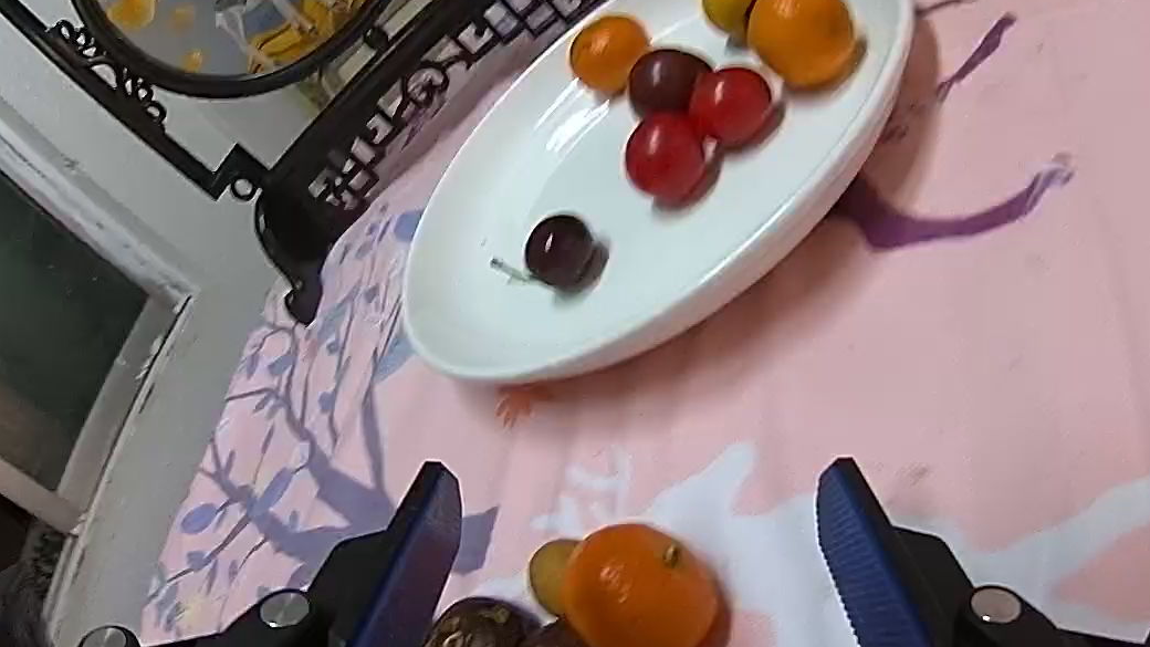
With a depth crop keeping only points closer than some threshold, which of the red tomato seen at x=662, y=158 or the orange fruit seen at x=638, y=598 could be kept while the other is removed?

The orange fruit.

Using a camera frame where z increases straight out from the lens, is the z value of the red tomato seen at x=662, y=158 smaller than that of the orange fruit seen at x=638, y=598?

No.

